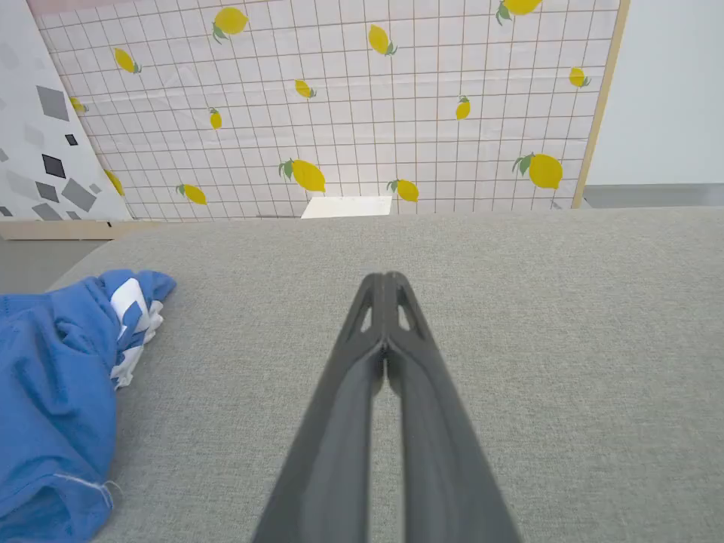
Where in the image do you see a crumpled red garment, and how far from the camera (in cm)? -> crumpled red garment not found
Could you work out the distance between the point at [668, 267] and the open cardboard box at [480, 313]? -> not in the image
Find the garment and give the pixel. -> [4, 400]
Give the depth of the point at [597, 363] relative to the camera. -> 24.3 centimeters
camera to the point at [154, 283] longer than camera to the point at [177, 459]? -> yep
